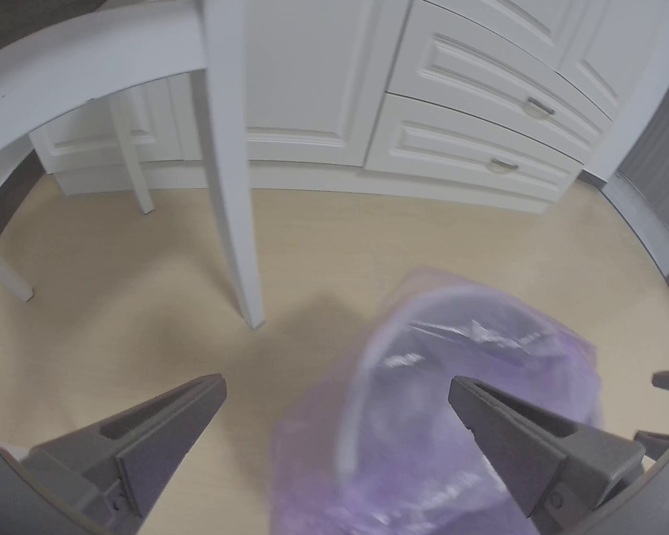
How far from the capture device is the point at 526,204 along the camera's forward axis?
28.67 inches

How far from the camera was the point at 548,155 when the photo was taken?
54.5 cm

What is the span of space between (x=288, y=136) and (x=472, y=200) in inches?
22.52

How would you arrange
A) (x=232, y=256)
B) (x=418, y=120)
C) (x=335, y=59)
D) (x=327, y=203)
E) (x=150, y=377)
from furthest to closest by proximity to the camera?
(x=327, y=203) → (x=418, y=120) → (x=335, y=59) → (x=150, y=377) → (x=232, y=256)

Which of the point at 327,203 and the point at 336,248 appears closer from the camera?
the point at 336,248

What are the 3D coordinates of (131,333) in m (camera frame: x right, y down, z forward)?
(-0.327, 0.109, 0.325)

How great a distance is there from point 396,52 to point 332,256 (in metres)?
0.402

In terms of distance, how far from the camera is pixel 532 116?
1.450 feet

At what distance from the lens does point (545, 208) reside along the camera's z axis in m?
0.759

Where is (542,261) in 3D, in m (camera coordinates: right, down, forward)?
(0.639, -0.015, 0.621)

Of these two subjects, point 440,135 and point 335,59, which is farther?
point 440,135

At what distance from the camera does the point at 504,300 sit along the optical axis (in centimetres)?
18.9

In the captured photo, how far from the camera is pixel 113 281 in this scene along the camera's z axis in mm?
366

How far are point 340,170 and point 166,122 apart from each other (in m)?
0.388

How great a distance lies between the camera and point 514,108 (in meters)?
0.428

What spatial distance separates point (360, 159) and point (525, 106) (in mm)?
427

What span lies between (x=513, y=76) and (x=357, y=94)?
1.147ft

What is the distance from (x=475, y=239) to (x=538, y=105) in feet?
1.249

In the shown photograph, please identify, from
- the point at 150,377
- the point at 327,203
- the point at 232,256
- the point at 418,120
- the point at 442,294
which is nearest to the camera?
the point at 442,294

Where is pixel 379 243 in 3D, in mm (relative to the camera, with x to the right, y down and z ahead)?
(99, -52, 535)

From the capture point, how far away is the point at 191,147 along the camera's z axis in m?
0.436

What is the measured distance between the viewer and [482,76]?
37.1 centimetres

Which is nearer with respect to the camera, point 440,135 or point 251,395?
point 251,395
